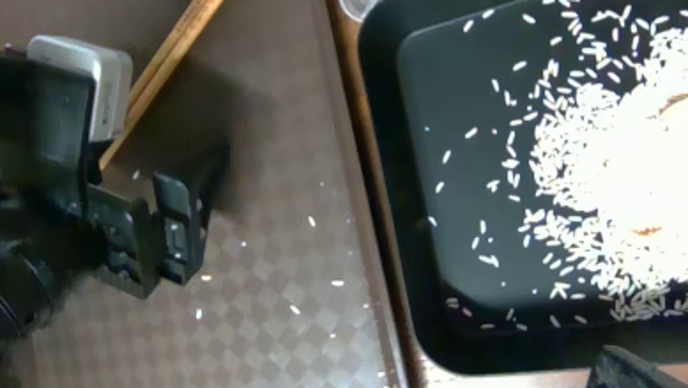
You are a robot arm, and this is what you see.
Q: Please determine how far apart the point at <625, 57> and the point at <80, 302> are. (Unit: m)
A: 0.374 meters
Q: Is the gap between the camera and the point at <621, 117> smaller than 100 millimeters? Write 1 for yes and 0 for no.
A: 0
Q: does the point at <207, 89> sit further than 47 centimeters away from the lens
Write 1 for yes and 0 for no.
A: 0
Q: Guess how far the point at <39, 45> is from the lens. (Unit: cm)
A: 24.2 centimeters
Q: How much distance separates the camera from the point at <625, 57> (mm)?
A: 287 millimeters
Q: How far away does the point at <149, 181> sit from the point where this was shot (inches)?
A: 14.9 inches
